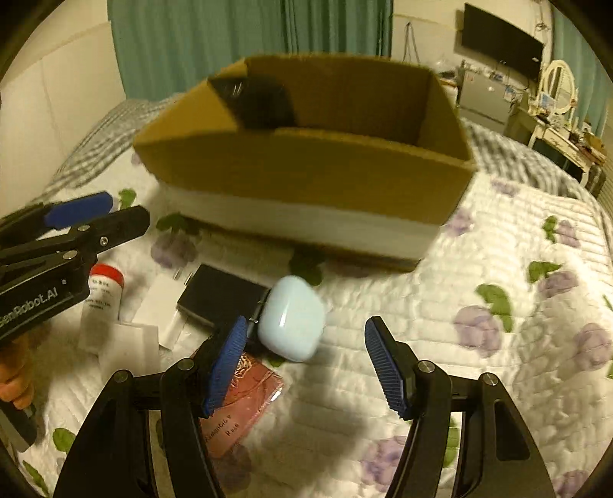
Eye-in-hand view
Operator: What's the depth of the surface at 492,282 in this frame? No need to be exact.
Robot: about 15 centimetres
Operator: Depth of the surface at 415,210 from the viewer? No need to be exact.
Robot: about 11 centimetres
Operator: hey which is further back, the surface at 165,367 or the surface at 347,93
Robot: the surface at 347,93
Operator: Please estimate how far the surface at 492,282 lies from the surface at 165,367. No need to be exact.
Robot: about 27 centimetres
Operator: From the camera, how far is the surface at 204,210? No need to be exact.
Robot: about 17 centimetres
